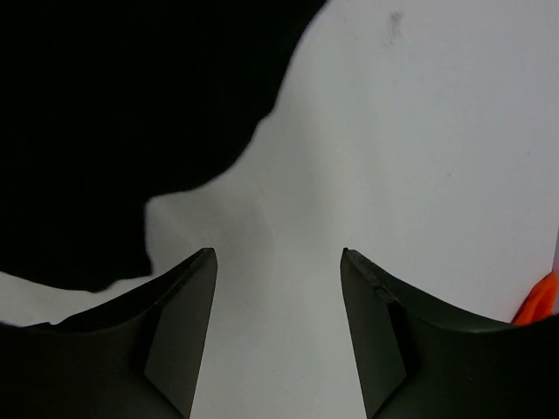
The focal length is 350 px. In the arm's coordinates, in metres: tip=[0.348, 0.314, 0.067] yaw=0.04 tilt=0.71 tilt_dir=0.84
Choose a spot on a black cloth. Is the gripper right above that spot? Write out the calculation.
Black cloth: at (133, 100)
Where the gripper would land: (225, 213)
Gap right in the image ≈ -0.040 m
Gap up in the image ≈ 0.064 m
Image right, in the arm's axes = (cos(yaw), sin(yaw)) = (cos(0.04), sin(0.04)) = (0.999, 0.040)
Image up, in the arm's axes = (-sin(yaw), cos(yaw)) = (-0.040, 0.999)
Move = gap right · image right + gap up · image up = -0.040 · (0.999, 0.040) + 0.064 · (-0.040, 0.999) = (-0.043, 0.062) m
Goal = tip + move = (0.348, 0.314) + (-0.043, 0.062) = (0.305, 0.376) m
Distance to move = √((-0.043)² + 0.062²) = 0.075 m
Lined up (within 0.02 m)? 0.075 ≥ 0.02, so no
